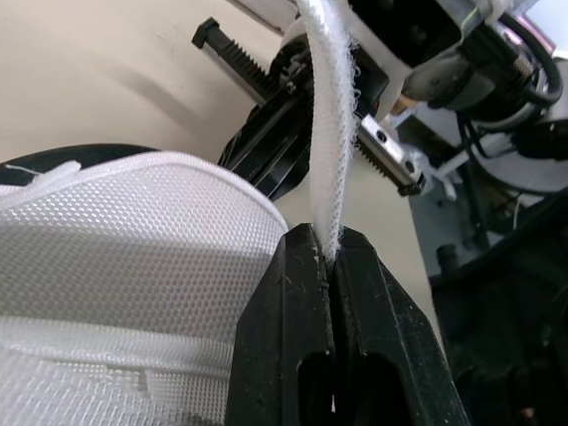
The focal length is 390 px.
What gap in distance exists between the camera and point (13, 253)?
83 millimetres

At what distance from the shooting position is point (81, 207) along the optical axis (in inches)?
3.64

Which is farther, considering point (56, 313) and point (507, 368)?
point (507, 368)

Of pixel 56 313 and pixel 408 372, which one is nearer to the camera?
pixel 408 372

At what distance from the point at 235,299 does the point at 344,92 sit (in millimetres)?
57

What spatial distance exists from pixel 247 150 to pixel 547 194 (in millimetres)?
270

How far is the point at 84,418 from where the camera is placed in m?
0.068

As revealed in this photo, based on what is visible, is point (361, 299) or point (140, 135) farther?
point (140, 135)

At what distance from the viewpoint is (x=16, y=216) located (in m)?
0.085

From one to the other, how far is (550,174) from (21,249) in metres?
0.347

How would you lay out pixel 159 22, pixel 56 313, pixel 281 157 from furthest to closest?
pixel 159 22, pixel 281 157, pixel 56 313

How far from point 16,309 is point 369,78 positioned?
0.474 feet

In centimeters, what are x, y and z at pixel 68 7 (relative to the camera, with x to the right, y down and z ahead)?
(-10.9, -10.3, 19.2)

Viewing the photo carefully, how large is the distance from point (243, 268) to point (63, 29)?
0.161 m

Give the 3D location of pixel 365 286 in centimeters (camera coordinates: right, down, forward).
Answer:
(1.4, 1.2, 6.7)

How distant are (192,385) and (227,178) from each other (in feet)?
0.188

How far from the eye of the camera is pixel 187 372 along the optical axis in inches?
3.31

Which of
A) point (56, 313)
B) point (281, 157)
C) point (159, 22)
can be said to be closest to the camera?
point (56, 313)

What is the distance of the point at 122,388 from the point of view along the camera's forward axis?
3.03 inches

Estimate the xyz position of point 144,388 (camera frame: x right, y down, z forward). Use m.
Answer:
(-0.028, 0.036, 0.079)

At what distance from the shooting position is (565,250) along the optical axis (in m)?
0.439

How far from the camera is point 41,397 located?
0.222 feet

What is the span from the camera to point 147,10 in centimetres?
22.9
